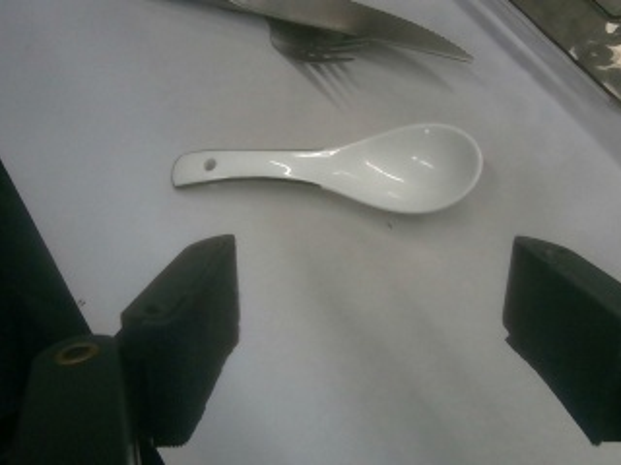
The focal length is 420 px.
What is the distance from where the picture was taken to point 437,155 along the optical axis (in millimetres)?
186

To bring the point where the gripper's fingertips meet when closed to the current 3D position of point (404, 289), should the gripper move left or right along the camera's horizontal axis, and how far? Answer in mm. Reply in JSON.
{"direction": "right", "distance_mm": 26}

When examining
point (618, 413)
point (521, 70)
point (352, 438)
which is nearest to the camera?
point (618, 413)

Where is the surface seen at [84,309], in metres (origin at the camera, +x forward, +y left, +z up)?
(0.180, 0.093, -0.032)

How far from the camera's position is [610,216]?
0.616ft

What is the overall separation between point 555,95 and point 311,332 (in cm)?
17.1

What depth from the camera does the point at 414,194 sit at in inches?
7.33

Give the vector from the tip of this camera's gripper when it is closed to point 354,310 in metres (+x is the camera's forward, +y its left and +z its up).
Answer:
(0.066, -0.004, -0.027)

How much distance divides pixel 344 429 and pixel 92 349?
12.3 cm

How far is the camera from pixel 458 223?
18.8 cm

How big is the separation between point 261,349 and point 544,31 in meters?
0.216

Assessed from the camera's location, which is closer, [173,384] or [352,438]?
[173,384]

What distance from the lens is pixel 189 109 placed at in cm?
20.9

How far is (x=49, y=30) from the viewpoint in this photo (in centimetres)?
22.6

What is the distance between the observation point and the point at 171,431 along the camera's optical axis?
7.0 cm

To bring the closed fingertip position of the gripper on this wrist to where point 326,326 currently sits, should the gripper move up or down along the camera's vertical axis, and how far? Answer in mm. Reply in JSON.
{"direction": "down", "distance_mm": 33}

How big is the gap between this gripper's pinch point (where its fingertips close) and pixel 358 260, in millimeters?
73

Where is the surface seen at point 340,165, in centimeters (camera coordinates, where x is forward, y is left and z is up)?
(19.5, -1.4, 3.1)

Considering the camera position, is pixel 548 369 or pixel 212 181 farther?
pixel 212 181

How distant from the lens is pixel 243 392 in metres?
0.169

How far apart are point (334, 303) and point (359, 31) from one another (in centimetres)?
13.1

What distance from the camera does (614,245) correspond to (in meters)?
0.183

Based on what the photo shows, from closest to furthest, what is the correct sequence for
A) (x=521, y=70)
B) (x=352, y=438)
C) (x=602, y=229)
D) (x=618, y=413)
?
(x=618, y=413)
(x=352, y=438)
(x=602, y=229)
(x=521, y=70)

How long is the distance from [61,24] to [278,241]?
0.167 metres

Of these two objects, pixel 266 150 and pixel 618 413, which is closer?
pixel 618 413

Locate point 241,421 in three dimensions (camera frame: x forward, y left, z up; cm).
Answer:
(16.5, 2.6, -7.4)

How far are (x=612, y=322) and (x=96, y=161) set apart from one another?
0.207m
